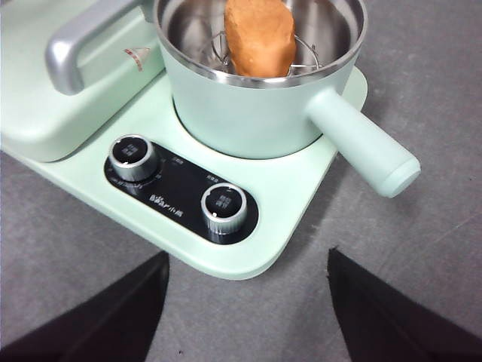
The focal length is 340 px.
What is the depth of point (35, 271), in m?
0.29
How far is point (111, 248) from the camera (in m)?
0.30
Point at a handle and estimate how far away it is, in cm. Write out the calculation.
Location: (388, 167)
Edge pixels: (345, 157), (376, 126)
Apparent size = √((376 - 345)² + (157 - 126)²) = 44 px
Real size ≈ 2.9 cm
Depth = focal length · real size / apparent size = 340 · 2.9 / 44 = 22.4 cm
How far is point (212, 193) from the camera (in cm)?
24.8
